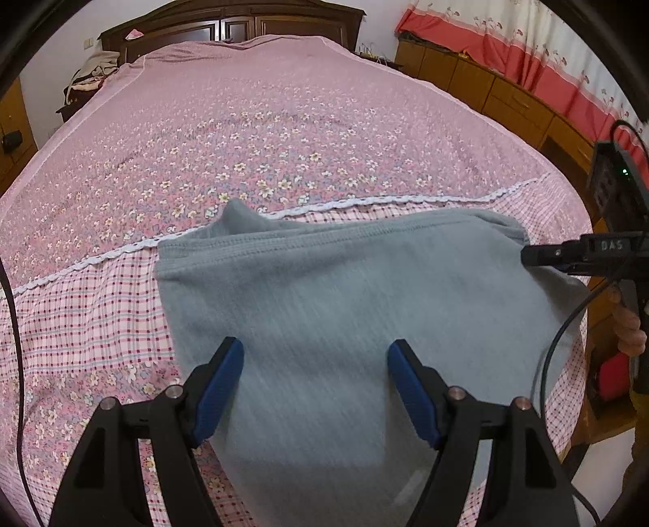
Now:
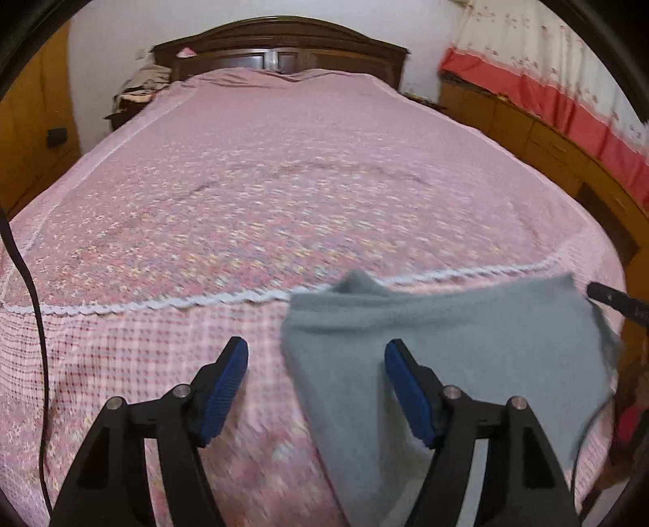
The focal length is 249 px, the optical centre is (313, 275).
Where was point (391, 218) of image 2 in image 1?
[293, 158]
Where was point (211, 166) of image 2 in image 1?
[138, 139]
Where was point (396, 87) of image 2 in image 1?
[352, 48]
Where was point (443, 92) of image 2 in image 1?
[400, 51]
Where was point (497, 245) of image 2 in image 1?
[423, 178]
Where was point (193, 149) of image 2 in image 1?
[127, 127]
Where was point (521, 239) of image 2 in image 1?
[456, 174]
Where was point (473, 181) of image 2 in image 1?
[406, 123]
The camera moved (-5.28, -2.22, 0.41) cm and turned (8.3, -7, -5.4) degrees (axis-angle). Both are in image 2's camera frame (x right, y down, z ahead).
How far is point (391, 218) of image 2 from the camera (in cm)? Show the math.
In image 1: (293, 158)
Lens distortion: too large to triangulate
Depth ≈ 21.3 cm
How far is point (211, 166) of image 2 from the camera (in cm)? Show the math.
In image 1: (138, 139)
Lens distortion: too large to triangulate
Depth ≈ 27.1 cm
